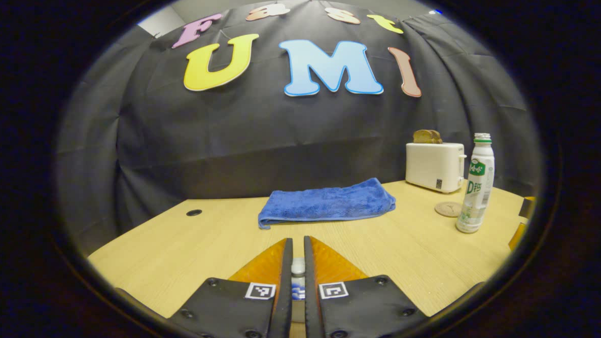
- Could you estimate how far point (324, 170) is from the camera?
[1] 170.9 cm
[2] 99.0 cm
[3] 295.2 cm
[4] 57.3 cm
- 4
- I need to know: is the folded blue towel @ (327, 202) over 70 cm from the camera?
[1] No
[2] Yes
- 1
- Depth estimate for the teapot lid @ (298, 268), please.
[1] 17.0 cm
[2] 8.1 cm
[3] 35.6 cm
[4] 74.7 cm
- 2
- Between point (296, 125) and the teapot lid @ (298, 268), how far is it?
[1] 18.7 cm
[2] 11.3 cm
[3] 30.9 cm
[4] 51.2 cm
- 4
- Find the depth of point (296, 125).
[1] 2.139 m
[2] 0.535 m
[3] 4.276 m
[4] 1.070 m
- 2
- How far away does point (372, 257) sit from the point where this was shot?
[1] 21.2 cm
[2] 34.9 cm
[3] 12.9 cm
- 1
